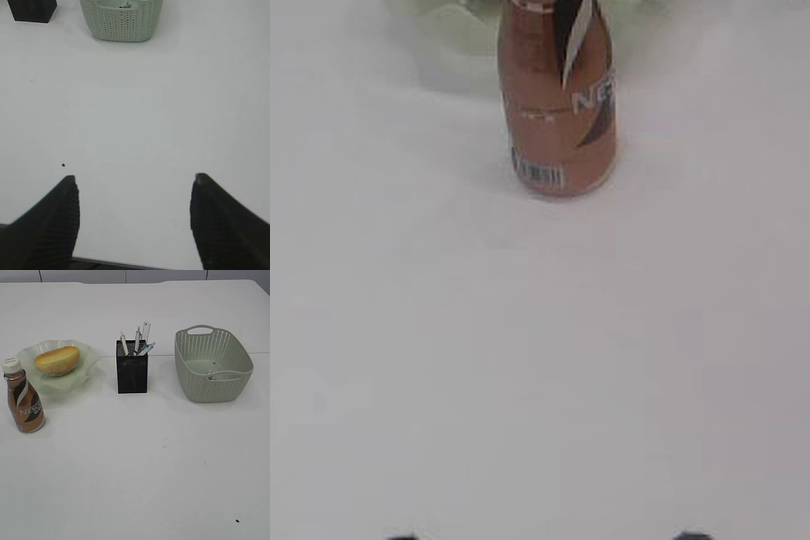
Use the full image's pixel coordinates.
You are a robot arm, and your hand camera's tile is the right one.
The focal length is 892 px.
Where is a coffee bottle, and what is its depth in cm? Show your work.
Location: (560, 95)
Endpoints: (500, 80), (613, 73)
Span in pixels = √((613 − 500)² + (80 − 73)²) = 113 px
True span ≈ 5.5 cm
Distance from the camera = focal length × true span / span in pixels = 892 × 5.5 / 113 = 43.4 cm
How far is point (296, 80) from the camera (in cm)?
57.7
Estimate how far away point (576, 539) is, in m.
0.37
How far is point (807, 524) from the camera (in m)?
0.36
